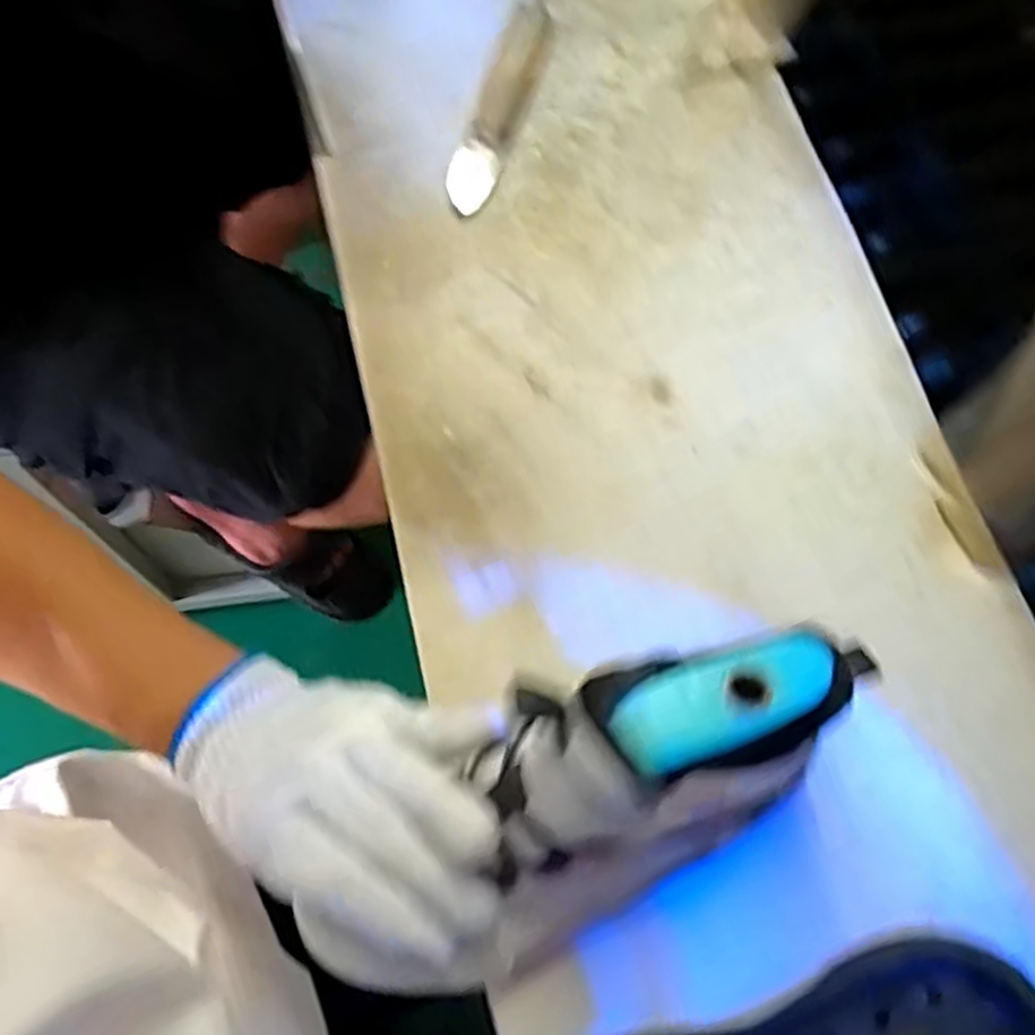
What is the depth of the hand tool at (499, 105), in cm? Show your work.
Edges: (543, 0), (457, 217)
True span across the view ≈ 14.4 cm
Span in pixels = √((543 - 457)² + (217 - 0)²) = 233 px
Focal length ≈ 880 px
Depth = focal length · true span / span in pixels = 880 · 14.4 / 233 = 54.4 cm
